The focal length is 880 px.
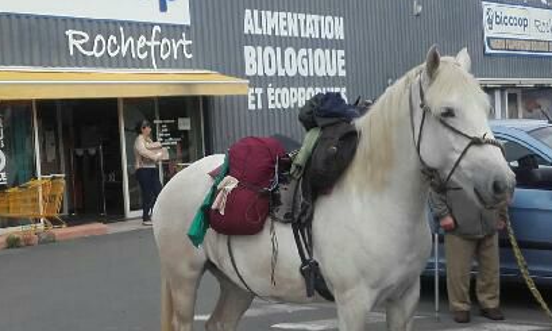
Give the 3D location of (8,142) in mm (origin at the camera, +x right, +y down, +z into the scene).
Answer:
(-4809, -413, 15743)

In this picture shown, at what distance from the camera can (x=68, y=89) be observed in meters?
14.7

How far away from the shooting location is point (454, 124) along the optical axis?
13.3 ft

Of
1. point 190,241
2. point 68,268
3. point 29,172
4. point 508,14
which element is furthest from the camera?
point 508,14

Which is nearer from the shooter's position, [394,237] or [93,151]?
[394,237]

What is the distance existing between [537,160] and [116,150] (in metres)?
11.1

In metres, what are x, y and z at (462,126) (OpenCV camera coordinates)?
(0.85, -0.18, 4.02)

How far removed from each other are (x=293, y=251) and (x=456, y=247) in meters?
3.45

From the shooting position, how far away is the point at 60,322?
8.49 meters

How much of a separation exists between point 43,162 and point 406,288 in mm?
13373

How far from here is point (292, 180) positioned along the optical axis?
4.70m

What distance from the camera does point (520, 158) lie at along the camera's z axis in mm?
8278

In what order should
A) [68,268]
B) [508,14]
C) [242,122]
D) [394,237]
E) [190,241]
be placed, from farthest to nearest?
[508,14] > [242,122] > [68,268] > [190,241] > [394,237]

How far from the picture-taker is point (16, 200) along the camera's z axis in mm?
15085

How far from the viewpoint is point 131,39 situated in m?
17.5

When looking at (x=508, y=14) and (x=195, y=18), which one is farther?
(x=508, y=14)

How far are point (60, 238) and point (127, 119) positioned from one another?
3.77 meters

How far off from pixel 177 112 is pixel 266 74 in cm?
279

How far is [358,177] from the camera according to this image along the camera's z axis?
449 centimetres

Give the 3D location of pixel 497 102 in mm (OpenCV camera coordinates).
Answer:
(7172, -2055, 28495)

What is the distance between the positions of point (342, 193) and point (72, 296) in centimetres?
605

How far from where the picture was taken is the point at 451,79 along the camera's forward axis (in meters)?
4.12

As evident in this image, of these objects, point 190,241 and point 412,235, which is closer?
point 412,235
